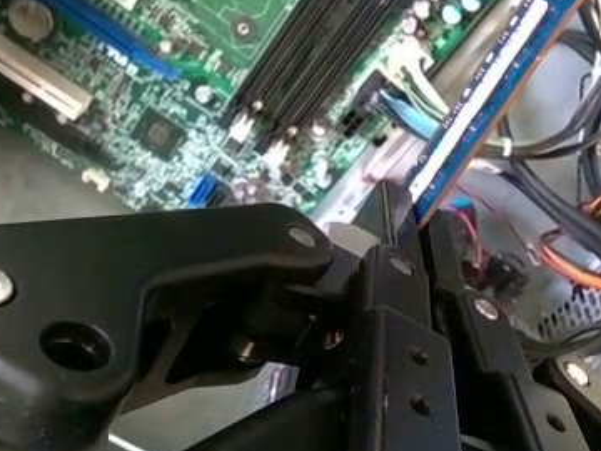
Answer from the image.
<question>What's the front-to-back distance from the ram at column 484, row 99 to the spot at pixel column 548, row 87, relative to the camera?
A) 72 millimetres
B) 111 millimetres
C) 171 millimetres</question>
<answer>C</answer>
<question>how far behind the spot at pixel column 344, row 354, depth-wise, is the spot at pixel column 20, row 59?
A) 666 millimetres
B) 390 millimetres
C) 228 millimetres</question>
<answer>C</answer>
<question>Given the spot at pixel column 498, row 343 and the spot at pixel column 526, row 156, return the one farther from the camera.
A) the spot at pixel column 526, row 156
B) the spot at pixel column 498, row 343</question>
<answer>A</answer>
<question>How far does the camera sit from the spot at pixel column 479, row 258?
A) 316 millimetres
B) 92 millimetres
C) 171 millimetres</question>
<answer>A</answer>
